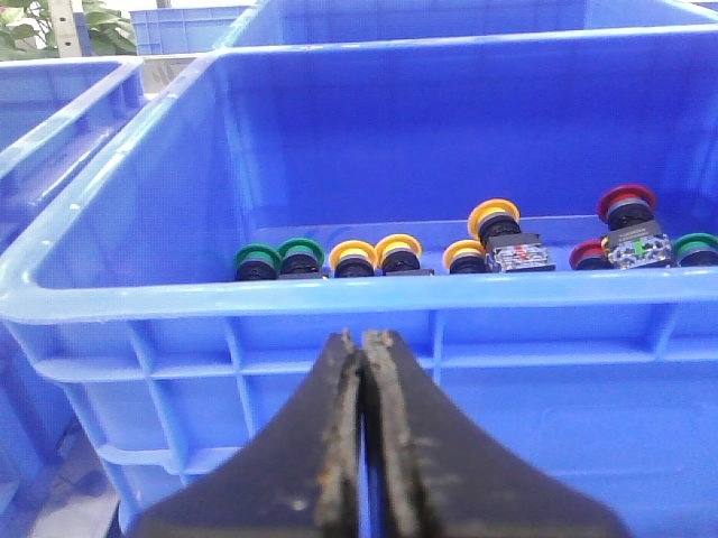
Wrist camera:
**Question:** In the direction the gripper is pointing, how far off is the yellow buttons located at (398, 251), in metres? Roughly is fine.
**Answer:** 0.29 metres

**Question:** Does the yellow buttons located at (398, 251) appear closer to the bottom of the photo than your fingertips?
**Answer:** No

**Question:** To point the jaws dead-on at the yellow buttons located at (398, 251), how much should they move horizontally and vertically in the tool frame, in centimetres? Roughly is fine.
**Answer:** Right by 3 centimetres, then down by 8 centimetres

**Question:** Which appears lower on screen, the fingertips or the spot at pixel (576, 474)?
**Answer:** The spot at pixel (576, 474)

